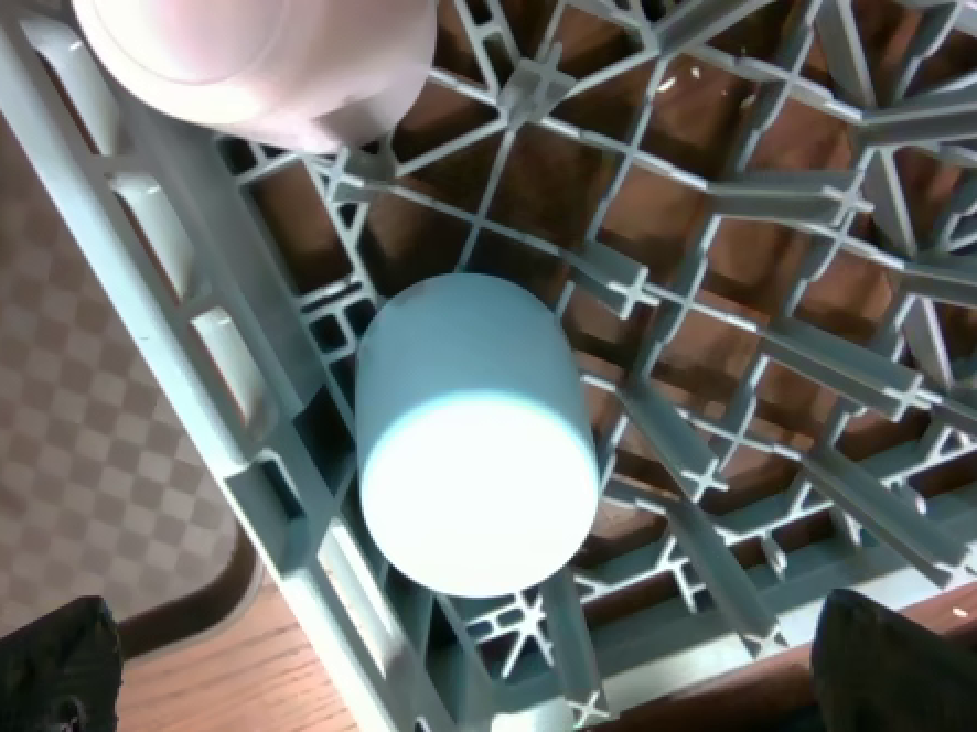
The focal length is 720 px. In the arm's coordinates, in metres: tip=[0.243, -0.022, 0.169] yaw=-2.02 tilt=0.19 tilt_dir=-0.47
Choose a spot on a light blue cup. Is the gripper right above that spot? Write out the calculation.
Light blue cup: at (475, 431)
Where the gripper would land: (450, 467)
Offset right in the image ≈ 0.006 m
Offset up in the image ≈ 0.009 m
Image right, in the arm's axes = (cos(yaw), sin(yaw)) = (cos(-2.02), sin(-2.02)) = (-0.434, -0.901)
Image up, in the arm's axes = (-sin(yaw), cos(yaw)) = (0.901, -0.434)
Move = offset right · image right + offset up · image up = 0.006 · (-0.434, -0.901) + 0.009 · (0.901, -0.434) = (0.006, -0.009) m
Goal = tip + move = (0.243, -0.022) + (0.006, -0.009) = (0.249, -0.031) m
Distance to move = √(0.006² + (-0.009)²) = 0.011 m
Lined up (within 0.02 m)? 0.011 < 0.02, so yes
